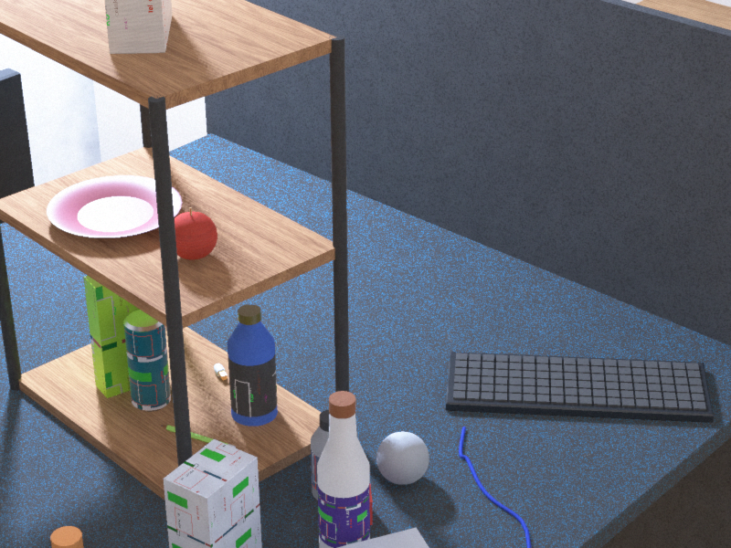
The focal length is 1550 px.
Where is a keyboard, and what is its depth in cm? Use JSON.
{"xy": [578, 386], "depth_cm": 212.8}
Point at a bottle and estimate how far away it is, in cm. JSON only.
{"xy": [252, 370], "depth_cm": 200.5}
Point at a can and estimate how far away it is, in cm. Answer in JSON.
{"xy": [147, 362], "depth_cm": 203.5}
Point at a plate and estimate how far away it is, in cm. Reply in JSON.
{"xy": [109, 206], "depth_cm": 199.6}
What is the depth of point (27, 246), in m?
2.512
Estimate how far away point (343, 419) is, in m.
1.724
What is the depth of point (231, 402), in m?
2.053
